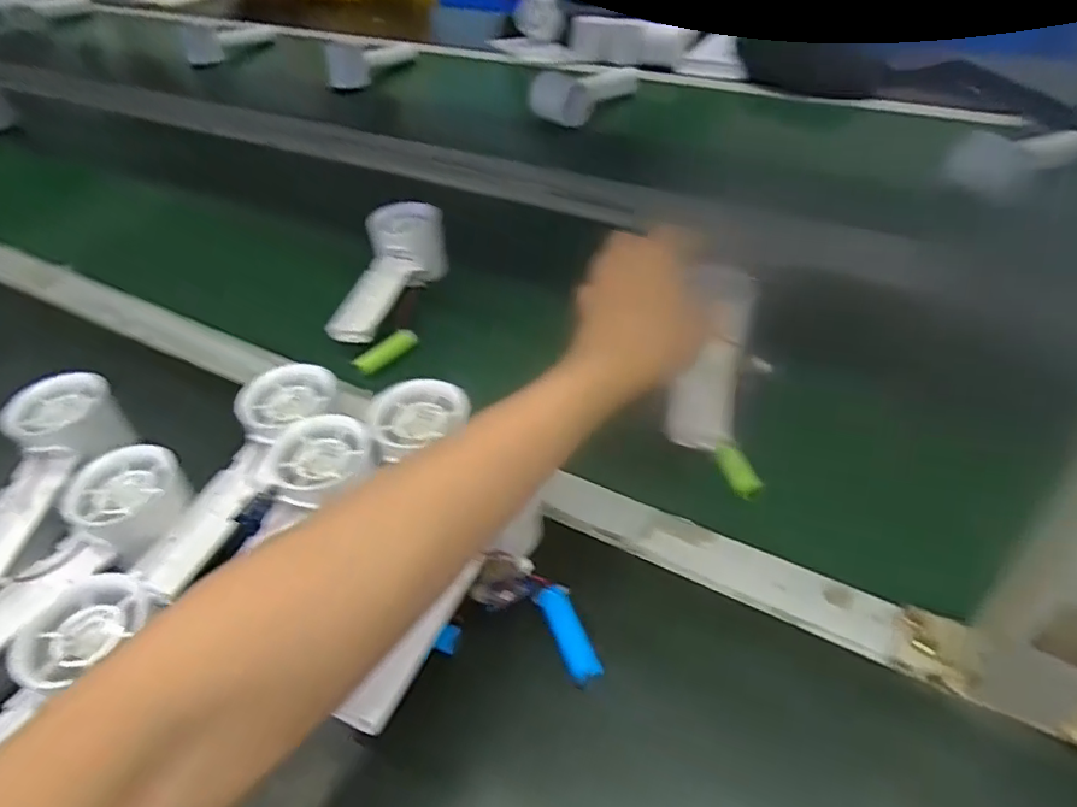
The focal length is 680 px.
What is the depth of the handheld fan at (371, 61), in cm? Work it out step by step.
Endpoints: (324, 52), (418, 55)
Real size ~ 15.0 cm
Size in the image = sqrt((418 - 324)**2 + (55 - 52)**2) = 94 px
Depth = focal length * real size / size in the image = 680 * 15.0 / 94 = 108.5 cm
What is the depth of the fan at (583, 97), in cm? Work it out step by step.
Endpoints: (527, 96), (636, 91)
Real size ~ 14.5 cm
Size in the image = sqrt((636 - 527)**2 + (96 - 91)**2) = 109 px
Depth = focal length * real size / size in the image = 680 * 14.5 / 109 = 90.5 cm
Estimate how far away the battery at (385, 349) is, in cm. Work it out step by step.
Endpoints: (358, 370), (415, 333)
Real size ~ 5.4 cm
Size in the image = sqrt((415 - 358)**2 + (370 - 333)**2) = 68 px
Depth = focal length * real size / size in the image = 680 * 5.4 / 68 = 54.0 cm
